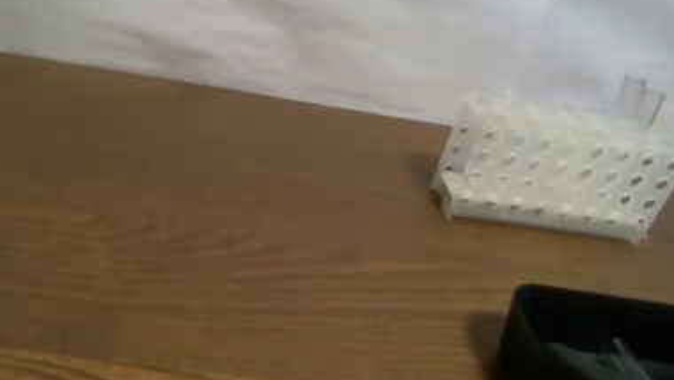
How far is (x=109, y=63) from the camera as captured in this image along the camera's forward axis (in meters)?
0.59

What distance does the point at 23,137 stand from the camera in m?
0.44

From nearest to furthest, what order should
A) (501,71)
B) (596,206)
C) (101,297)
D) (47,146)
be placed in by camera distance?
(101,297)
(47,146)
(596,206)
(501,71)

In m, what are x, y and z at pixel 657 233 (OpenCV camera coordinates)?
(0.285, 0.038, 0.572)

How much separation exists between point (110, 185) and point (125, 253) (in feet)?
0.26

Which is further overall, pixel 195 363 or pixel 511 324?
pixel 511 324

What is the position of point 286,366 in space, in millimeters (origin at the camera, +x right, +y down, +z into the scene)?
(-29, 99, 327)

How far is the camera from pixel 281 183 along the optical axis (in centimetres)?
48.5

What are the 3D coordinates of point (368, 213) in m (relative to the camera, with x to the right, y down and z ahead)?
(0.023, 0.019, 0.480)

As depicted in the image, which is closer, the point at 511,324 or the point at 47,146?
the point at 511,324

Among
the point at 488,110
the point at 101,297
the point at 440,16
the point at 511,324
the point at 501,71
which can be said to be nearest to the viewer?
the point at 101,297

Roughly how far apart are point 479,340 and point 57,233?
0.932 feet

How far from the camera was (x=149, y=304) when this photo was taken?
33.5 centimetres

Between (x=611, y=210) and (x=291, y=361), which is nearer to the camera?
(x=291, y=361)

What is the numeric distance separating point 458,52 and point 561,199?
0.658ft

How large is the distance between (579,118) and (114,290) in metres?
0.40

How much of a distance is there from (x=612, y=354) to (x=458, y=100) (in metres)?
0.34

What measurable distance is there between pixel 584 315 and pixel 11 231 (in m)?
0.37

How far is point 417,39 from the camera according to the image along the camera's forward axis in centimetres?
61.9

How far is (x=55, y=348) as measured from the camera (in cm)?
29.1

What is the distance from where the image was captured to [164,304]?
0.34m

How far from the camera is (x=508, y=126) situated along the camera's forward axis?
480mm

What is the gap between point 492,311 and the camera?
41.7cm
